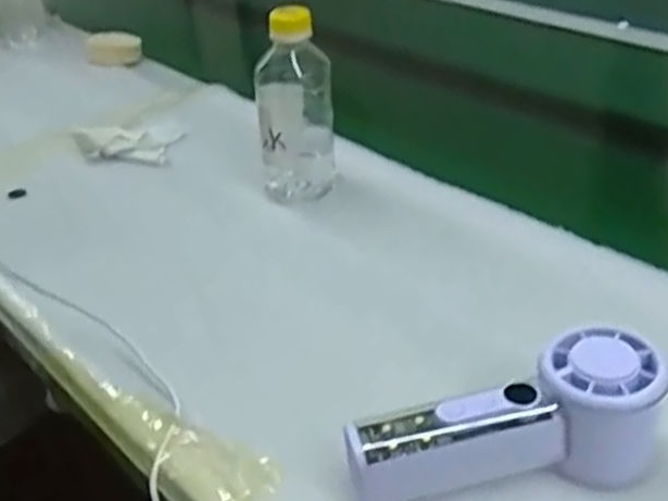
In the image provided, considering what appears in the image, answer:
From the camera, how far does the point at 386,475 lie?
1.255ft

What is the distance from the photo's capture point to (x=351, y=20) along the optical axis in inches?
44.63

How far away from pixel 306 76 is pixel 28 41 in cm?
53.5

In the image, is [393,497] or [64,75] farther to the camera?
[64,75]

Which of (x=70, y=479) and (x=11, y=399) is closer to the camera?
(x=70, y=479)

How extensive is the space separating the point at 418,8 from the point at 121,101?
431 mm

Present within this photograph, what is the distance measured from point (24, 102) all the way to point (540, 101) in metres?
0.738

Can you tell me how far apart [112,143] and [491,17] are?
2.016 feet

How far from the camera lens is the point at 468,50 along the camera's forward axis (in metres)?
1.158

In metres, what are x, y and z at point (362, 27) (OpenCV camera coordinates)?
(0.039, -0.308, 1.133)

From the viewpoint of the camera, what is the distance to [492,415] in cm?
38.6

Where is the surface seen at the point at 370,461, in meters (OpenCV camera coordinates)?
(0.017, 0.096, 0.382)

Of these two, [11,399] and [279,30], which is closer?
[279,30]

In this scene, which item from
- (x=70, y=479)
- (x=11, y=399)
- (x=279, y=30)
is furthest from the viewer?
(x=11, y=399)

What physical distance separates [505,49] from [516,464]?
86.8 centimetres

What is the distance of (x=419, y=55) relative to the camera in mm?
1154

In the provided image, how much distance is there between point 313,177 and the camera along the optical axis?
643 millimetres

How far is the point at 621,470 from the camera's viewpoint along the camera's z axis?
40.8cm

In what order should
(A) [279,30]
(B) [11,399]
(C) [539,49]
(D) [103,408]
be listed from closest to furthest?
(D) [103,408]
(A) [279,30]
(B) [11,399]
(C) [539,49]

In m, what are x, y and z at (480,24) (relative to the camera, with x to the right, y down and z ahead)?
(0.202, -0.312, 1.132)

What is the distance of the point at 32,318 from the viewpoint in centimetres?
50.8

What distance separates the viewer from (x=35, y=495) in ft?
2.948

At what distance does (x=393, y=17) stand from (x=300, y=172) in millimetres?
561
